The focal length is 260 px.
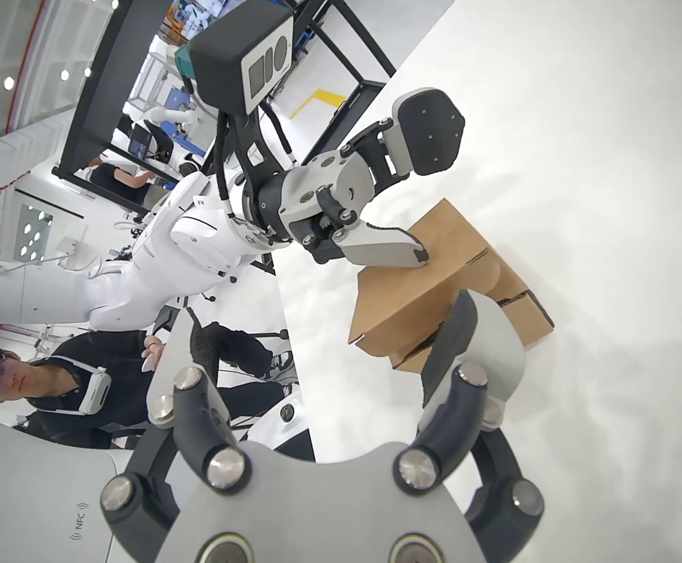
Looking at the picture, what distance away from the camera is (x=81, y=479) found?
0.965ft

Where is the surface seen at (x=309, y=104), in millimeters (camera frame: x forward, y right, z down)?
(2329, -177, -1638)

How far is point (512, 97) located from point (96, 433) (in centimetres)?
130.0

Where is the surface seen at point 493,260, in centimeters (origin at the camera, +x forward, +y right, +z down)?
(12.2, 8.1, -1.0)

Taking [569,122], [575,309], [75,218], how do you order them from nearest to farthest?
[575,309] < [569,122] < [75,218]

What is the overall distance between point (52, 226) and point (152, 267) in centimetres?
471.8

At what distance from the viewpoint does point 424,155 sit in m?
0.185

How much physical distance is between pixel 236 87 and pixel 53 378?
1031 millimetres

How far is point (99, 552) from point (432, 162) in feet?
1.696

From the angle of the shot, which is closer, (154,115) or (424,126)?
(424,126)

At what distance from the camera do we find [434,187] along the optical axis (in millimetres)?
294

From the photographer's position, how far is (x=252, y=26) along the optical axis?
132 millimetres

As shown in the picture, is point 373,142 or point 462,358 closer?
point 462,358

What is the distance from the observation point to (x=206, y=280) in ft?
1.142

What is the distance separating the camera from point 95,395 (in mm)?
772

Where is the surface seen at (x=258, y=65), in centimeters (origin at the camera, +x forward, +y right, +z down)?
(14.0, -3.9, -12.3)

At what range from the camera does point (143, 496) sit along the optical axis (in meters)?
0.062

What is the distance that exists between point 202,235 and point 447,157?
0.778ft

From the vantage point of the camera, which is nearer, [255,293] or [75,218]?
[255,293]

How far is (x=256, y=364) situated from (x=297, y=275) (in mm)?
773

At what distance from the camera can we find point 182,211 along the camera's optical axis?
0.945 feet

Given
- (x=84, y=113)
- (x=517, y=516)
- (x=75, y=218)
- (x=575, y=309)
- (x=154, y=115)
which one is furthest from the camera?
(x=75, y=218)

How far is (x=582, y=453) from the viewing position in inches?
5.39
